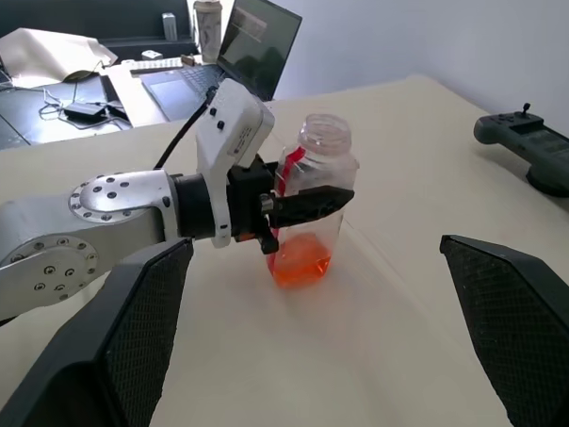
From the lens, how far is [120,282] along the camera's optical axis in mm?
71

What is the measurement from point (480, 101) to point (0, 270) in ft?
2.564

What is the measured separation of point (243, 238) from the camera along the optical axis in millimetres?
312

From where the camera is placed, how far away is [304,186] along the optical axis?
0.949 feet

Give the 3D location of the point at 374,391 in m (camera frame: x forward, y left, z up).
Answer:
(0.290, -0.071, -0.141)

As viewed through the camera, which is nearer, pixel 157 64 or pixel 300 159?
pixel 300 159

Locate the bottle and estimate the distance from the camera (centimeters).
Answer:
(304, 255), 35.6 centimeters

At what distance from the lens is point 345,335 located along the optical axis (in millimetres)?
326

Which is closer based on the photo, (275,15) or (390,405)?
(390,405)

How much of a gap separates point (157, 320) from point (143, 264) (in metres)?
0.012

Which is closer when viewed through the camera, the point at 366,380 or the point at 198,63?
the point at 366,380

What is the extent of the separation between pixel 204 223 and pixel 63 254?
95 millimetres

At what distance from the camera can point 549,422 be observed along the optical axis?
2.48 inches

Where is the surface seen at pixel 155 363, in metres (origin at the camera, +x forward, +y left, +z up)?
(0.074, 0.026, -0.030)

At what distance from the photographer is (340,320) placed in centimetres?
33.8

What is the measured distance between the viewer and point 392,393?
0.290m

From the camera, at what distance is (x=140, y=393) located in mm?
67
